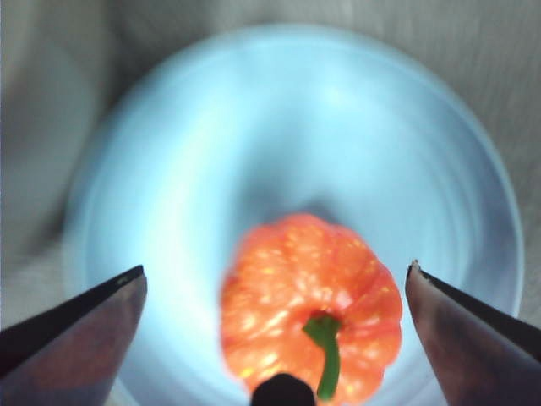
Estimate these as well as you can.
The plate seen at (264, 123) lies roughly 4 inches from the fingertips.
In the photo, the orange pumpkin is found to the right of the gripper.
